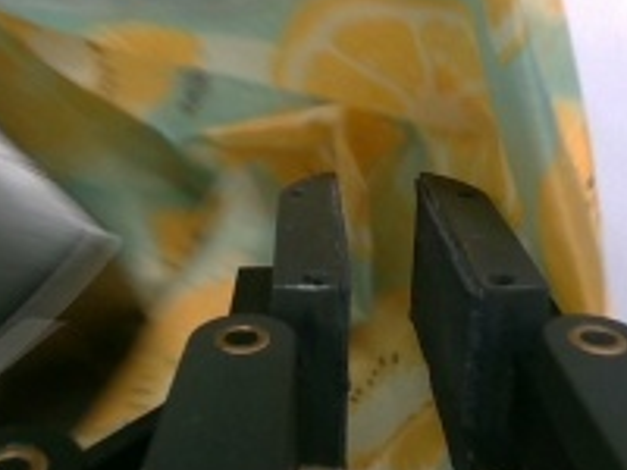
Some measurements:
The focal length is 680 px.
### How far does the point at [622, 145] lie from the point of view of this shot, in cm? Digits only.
17

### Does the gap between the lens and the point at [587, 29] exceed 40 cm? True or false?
false

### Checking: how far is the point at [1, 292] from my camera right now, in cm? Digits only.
10

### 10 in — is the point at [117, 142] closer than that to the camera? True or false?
true

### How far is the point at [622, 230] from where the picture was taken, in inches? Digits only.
6

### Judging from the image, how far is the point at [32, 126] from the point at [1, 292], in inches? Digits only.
2

